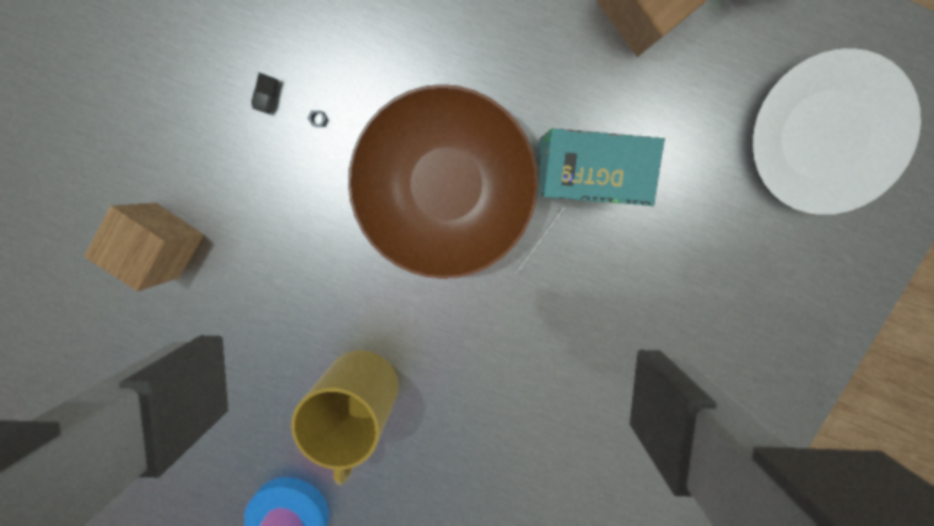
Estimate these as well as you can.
Operator: The gripper must shift which way to line up with the plug, left or right? Return JSON.
Robot: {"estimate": "left"}
Operator: Report the distance pixel (x=746, y=290) lies ahead of the fingertips along the gripper's heading. Answer in centimetres. Return JSON.
Robot: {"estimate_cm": 32.4}
Operator: My fingers vs the nut: how far apart, left to right (centimetres)? Return JSON. Positive means right.
Robot: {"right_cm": -14.2}
Operator: Am I closer to the bowl at (x=442, y=181) or to the block at (x=143, y=244)? Return JSON.
Robot: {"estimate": "bowl"}
Operator: Give the end-effector-frame move to the mug, all three parts. Answer in centimetres. Return JSON. Count right and down and forward as positive.
Robot: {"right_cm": -12.7, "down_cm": 19.6, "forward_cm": 32.2}
Operator: Shift needed to aim at the box at (x=599, y=167), excluding any forward motion (centimetres)? Return JSON. Use signs: + is right and down.
Robot: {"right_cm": 10.8, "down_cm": -6.0}
